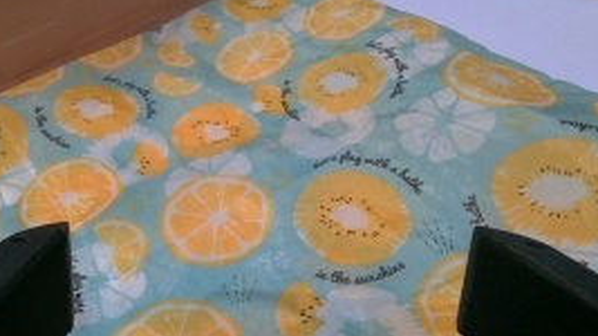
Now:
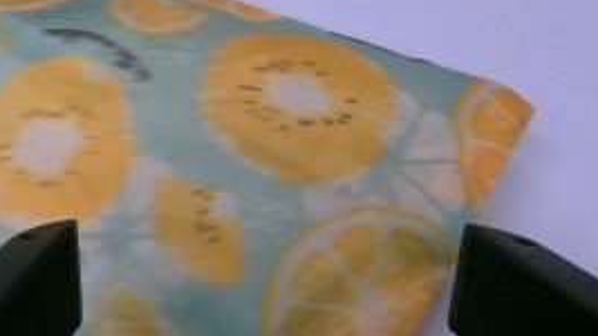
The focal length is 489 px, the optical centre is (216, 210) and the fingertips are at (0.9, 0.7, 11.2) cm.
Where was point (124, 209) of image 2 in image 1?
out of view
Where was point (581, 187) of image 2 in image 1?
out of view
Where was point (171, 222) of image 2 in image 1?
out of view
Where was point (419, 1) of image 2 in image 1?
out of view
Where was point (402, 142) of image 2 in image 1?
out of view
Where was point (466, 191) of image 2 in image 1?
out of view
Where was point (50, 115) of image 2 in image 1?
[563, 172]
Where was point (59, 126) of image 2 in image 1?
[570, 180]
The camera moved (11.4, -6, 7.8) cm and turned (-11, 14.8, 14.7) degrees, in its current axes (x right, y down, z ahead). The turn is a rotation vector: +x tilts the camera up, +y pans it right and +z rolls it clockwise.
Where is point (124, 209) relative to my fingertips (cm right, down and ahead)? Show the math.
Same point in image 1: out of view, so can't triangulate
Depth ≈ 13.0 cm
Right of the camera = (x - centre x) · depth / focal length = (124 - 216) · 13.0 / 489 = -2.4 cm
Down from the camera = (y - centre y) · depth / focal length = (209 - 210) · 13.0 / 489 = 0.0 cm
From the fingertips = (right, down, depth) - fingertips = (-2.4, 0.0, 13.0) - (0.9, 0.7, 11.2) = (-3.3, -0.7, 1.8) cm
Between the fingers? no
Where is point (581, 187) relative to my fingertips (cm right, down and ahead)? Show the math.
Same point in image 1: out of view, so can't triangulate
Depth ≈ 13.2 cm
Right of the camera = (x - centre x) · depth / focal length = (581 - 216) · 13.2 / 489 = 9.9 cm
Down from the camera = (y - centre y) · depth / focal length = (187 - 210) · 13.2 / 489 = -0.6 cm
From the fingertips = (right, down, depth) - fingertips = (9.9, -0.6, 13.2) - (0.9, 0.7, 11.2) = (9.0, -1.3, 2.0) cm
Between the fingers? no
